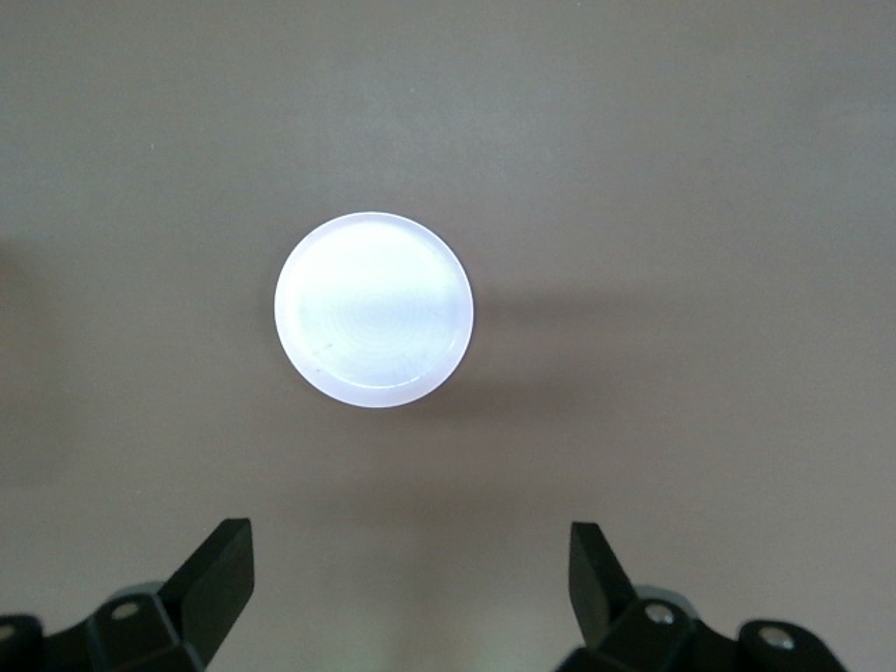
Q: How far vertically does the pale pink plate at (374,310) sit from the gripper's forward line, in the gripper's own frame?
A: 4.5 cm up.
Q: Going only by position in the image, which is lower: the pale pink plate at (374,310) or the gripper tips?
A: The gripper tips.
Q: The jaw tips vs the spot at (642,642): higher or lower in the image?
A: Higher.
